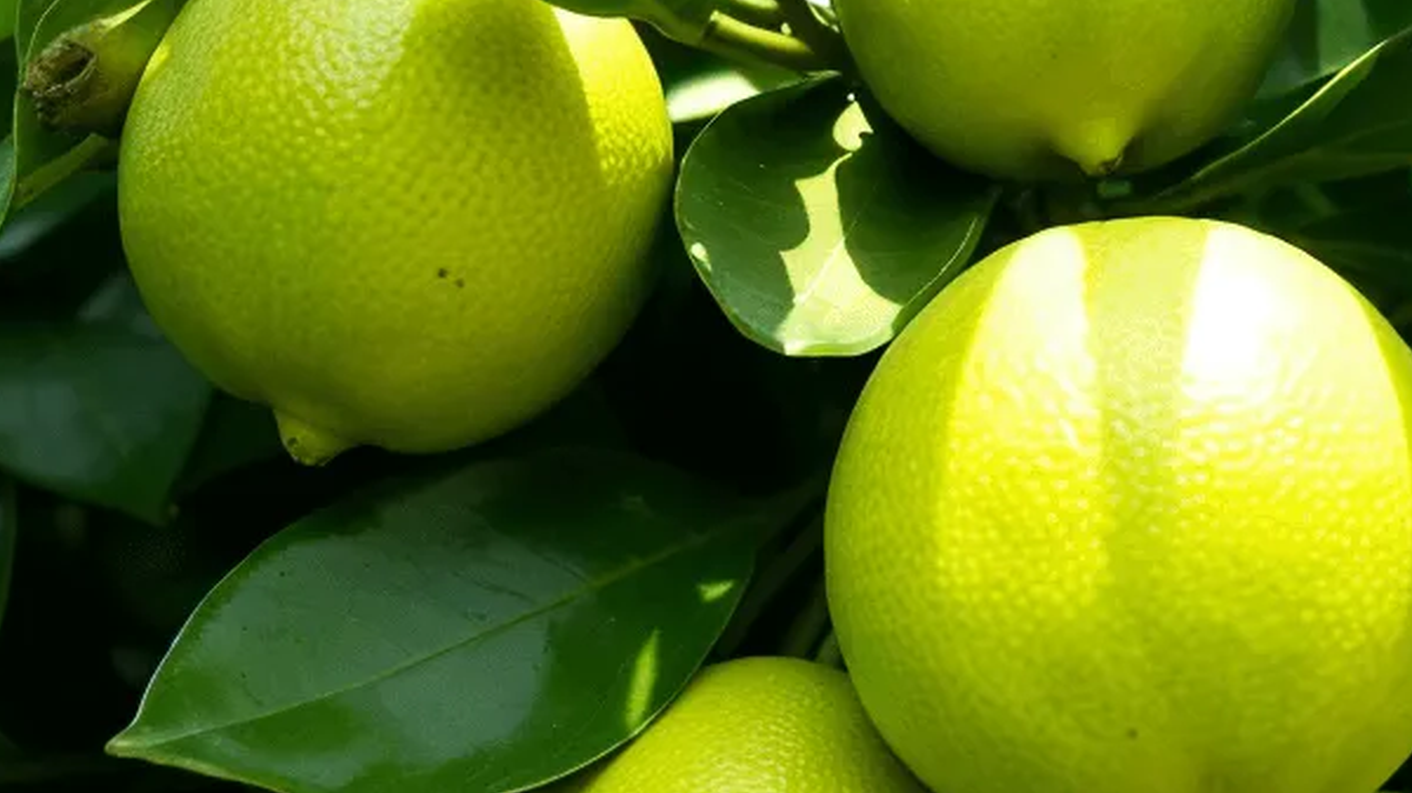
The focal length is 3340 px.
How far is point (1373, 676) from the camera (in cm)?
30.1
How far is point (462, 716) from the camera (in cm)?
33.1
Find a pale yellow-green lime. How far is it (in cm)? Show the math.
Pixel: (1154, 547)
Edge pixels: (902, 335), (1403, 758)
Size in pixels = sqrt((1403 - 902)^2 + (758 - 335)^2) = 656 px
Physical size: about 5.9 cm
Depth = focal length * physical size / size in pixels = 3340 * 5.9 / 656 = 30.0 cm
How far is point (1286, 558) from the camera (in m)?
0.29
